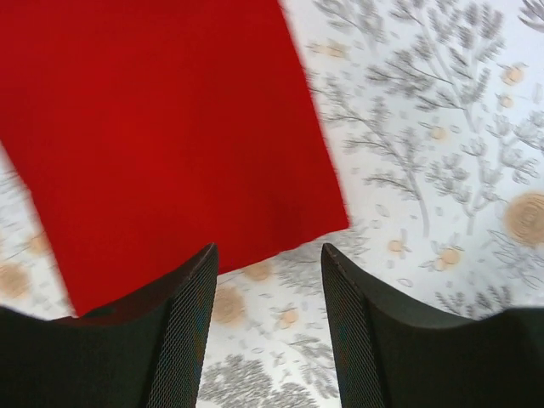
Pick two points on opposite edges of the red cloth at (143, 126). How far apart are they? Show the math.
True size ~ 22.9 cm
Opposite edges: (15, 165), (303, 79)
Apparent size = sqrt((303 - 15)**2 + (165 - 79)**2) = 301 px
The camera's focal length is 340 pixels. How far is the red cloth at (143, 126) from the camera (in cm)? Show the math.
Distance = focal length * true size / apparent size = 340 * 22.9 / 301 = 25.9 cm
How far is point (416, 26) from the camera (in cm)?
24.1
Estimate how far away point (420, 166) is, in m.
0.25
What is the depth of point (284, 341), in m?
0.26
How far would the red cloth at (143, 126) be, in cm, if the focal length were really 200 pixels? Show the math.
Distance = focal length * true size / apparent size = 200 * 22.9 / 301 = 15.2 cm
